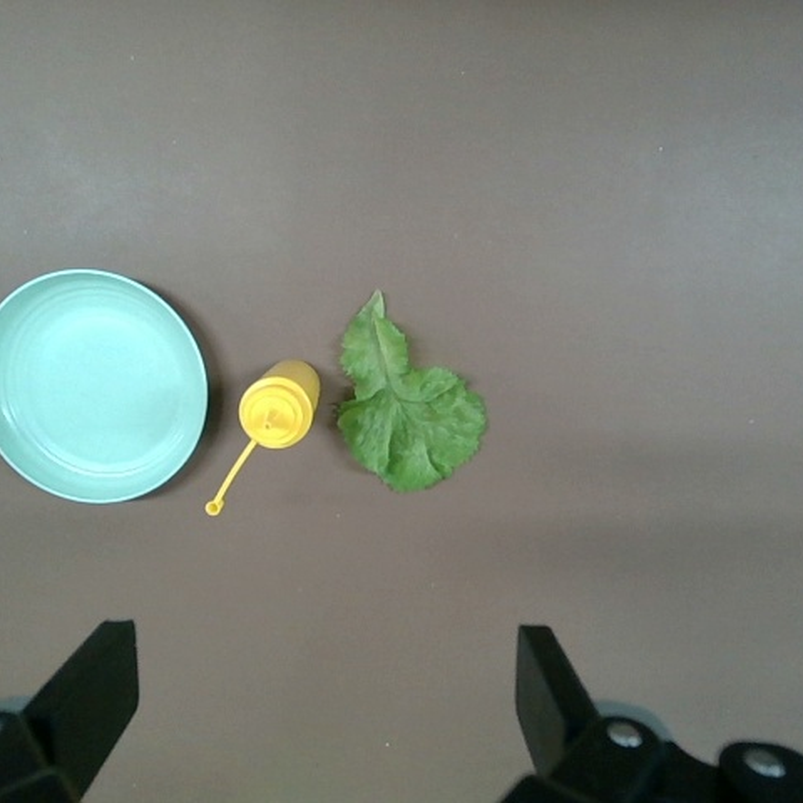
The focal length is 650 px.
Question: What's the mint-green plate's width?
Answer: 20 cm

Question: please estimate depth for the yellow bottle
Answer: 41 cm

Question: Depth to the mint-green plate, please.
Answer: 56 cm

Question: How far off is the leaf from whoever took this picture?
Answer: 55 cm

